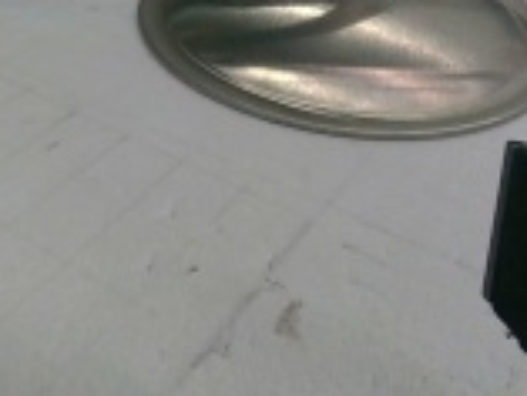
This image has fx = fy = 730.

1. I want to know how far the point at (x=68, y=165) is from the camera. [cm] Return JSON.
{"value_cm": 19.4}
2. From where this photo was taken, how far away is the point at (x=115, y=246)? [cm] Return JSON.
{"value_cm": 17.4}
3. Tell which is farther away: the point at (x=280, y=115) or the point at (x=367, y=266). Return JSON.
{"value": "point at (x=280, y=115)"}
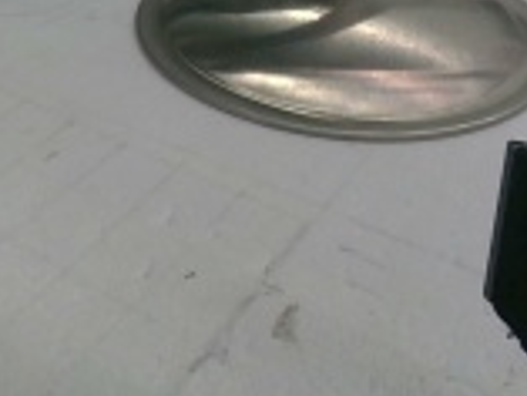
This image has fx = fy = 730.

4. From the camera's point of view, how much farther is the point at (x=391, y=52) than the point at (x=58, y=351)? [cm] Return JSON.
{"value_cm": 9.2}
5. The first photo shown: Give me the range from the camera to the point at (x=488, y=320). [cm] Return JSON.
{"value_cm": 17.1}
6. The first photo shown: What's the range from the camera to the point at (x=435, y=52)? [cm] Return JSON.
{"value_cm": 24.4}
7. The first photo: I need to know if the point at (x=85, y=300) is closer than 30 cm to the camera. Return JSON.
{"value": true}
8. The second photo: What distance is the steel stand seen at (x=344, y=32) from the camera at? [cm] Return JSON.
{"value_cm": 25.1}
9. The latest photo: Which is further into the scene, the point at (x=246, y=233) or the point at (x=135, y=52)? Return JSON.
{"value": "point at (x=135, y=52)"}
